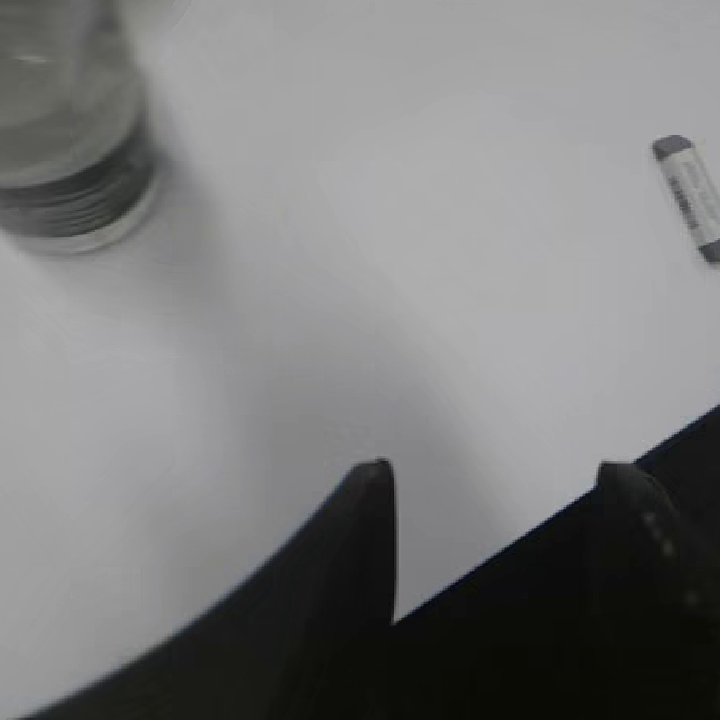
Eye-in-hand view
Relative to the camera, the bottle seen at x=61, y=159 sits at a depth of 8.3in.
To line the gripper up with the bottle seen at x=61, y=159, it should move 4.5in to the left and 1.4in up.
